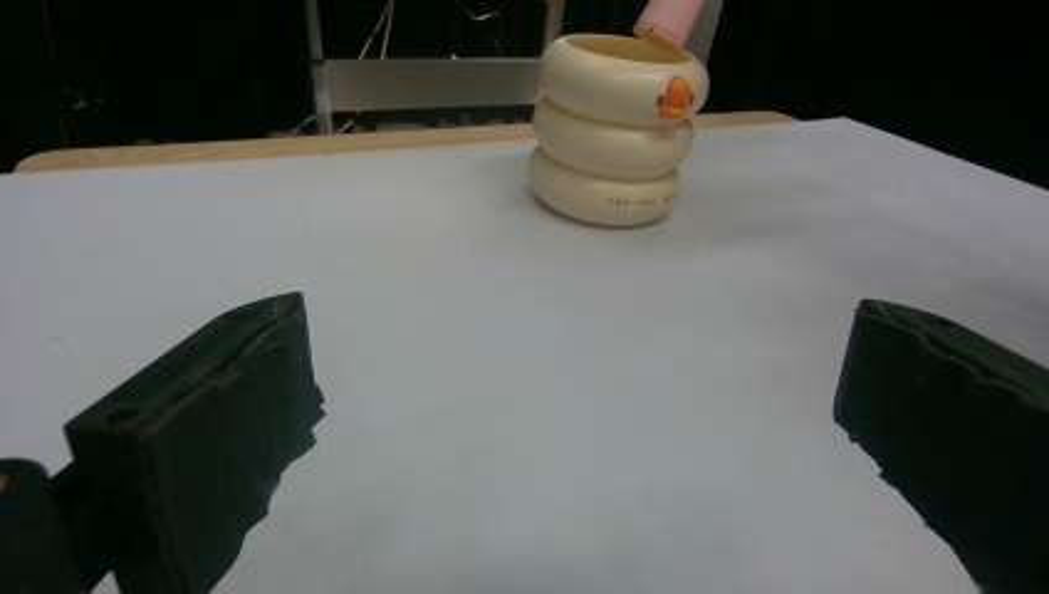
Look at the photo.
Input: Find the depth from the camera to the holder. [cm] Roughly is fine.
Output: 31 cm
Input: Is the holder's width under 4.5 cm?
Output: No
